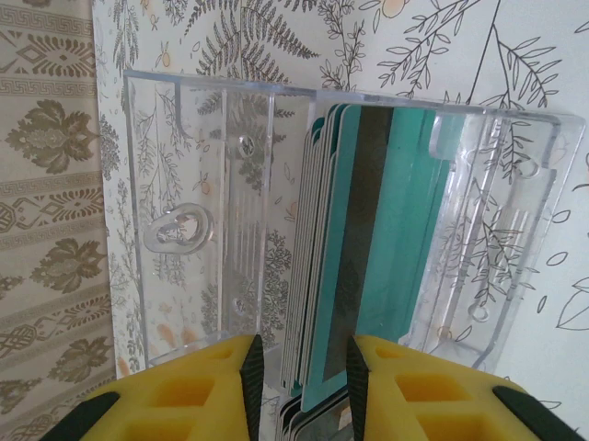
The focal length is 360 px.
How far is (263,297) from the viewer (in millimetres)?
231

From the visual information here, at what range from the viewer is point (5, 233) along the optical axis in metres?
0.330

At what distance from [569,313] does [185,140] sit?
22.9 centimetres

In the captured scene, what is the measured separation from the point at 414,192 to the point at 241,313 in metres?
0.176

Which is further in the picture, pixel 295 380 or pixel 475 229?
pixel 475 229

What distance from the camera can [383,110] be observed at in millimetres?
89

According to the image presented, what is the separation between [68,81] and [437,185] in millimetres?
348

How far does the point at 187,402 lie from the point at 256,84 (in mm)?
163

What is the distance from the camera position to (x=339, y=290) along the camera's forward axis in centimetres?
10.2

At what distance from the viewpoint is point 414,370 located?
7.1cm

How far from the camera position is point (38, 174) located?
332mm

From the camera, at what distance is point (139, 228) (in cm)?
31.4

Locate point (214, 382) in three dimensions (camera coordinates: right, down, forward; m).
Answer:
(-0.016, 0.031, 0.068)

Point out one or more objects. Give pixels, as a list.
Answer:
- clear plastic box (202, 220)

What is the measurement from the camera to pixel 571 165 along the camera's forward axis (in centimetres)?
11.9

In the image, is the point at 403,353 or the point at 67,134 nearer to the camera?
the point at 403,353

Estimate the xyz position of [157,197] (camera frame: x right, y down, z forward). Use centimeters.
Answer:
(-11.1, -1.8, 28.4)

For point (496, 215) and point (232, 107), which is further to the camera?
point (232, 107)
